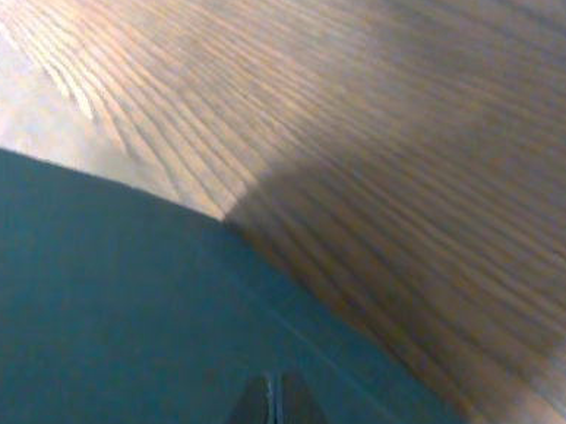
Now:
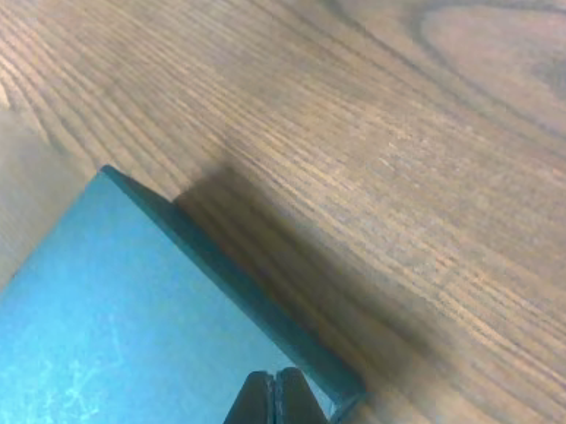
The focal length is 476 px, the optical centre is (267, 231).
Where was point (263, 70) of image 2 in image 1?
[346, 51]
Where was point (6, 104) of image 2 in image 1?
[89, 117]
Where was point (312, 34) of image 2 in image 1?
out of view
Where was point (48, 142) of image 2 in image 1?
[126, 153]
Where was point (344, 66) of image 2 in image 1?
[446, 33]
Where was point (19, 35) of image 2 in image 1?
[101, 46]
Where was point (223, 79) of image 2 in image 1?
[299, 67]
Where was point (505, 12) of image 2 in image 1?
out of view
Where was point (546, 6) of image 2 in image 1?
out of view
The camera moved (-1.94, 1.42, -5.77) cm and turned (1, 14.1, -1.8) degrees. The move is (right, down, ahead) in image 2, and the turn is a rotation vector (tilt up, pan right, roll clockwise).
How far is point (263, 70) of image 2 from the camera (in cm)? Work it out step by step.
Same point in image 1: (346, 51)
Lens distortion: small
Corrected for the turn = (346, 51) rotated by (-1, -14.1, 1.8) degrees = (233, 63)
Parallax in x = 233 - 263 = -30 px
Pixels from centre = 233 - 267 = -34 px
Depth = (focal length * move right - pixels from centre * move ahead) / parallax = (476 * (-1.94) - (-34) * (-5.77)) / (-30) = (-923.44 - 196.18) / (-30) = -1119.62 / (-30) = 37.3 cm
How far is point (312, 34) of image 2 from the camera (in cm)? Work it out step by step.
Same point in image 1: out of view, so can't triangulate
Estimated depth ~ 36.6 cm
